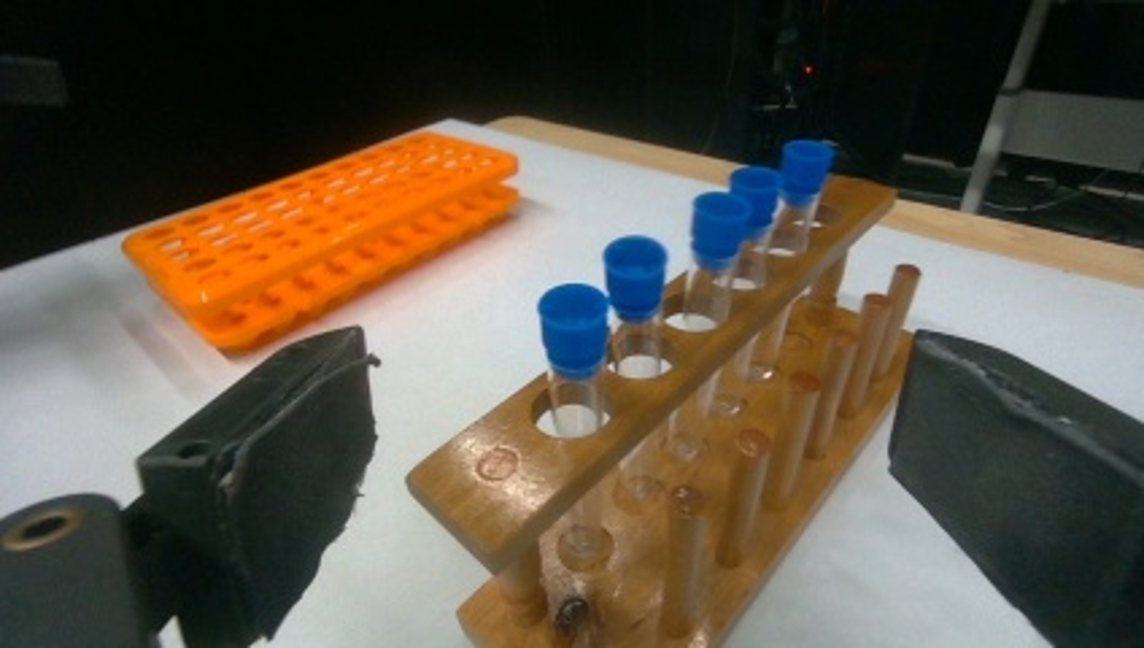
* **the blue cap @ 632,252 width (real):** 0.014 m
* **longest side of the blue cap @ 632,252:** 0.022 m
* **the blue-capped test tube @ 573,303 ↔ the wooden tube rack @ 497,481 distance:** 0.048 m
* **closer: the blue cap @ 632,252 or the orange rack @ 263,257:** The blue cap
